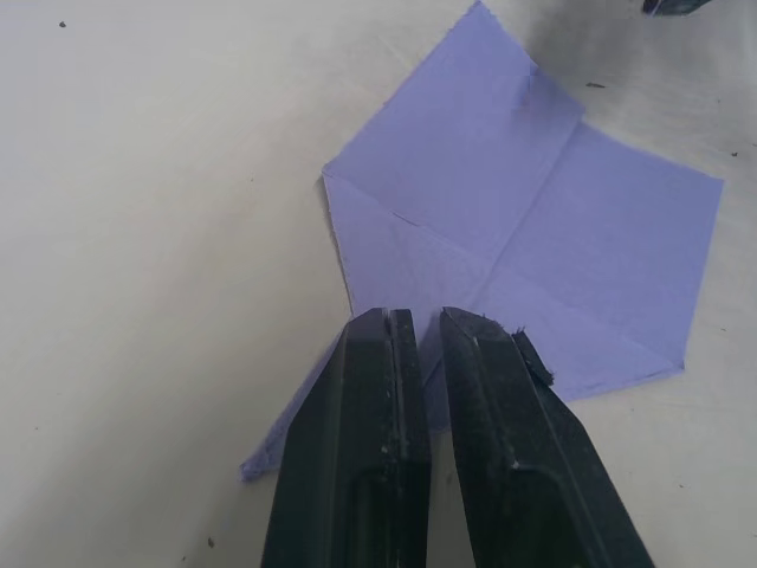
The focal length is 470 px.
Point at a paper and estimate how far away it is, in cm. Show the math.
Pixel: (477, 200)
Opposite edges: (373, 118), (656, 377)
Span in pixels = sqrt((656 - 373)**2 + (377 - 118)**2) = 384 px
Real span ~ 9.8 cm
Depth = focal length * real span / span in pixels = 470 * 9.8 / 384 = 12.0 cm
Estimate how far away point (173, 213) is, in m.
0.112
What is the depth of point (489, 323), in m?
0.084
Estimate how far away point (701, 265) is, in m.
0.124
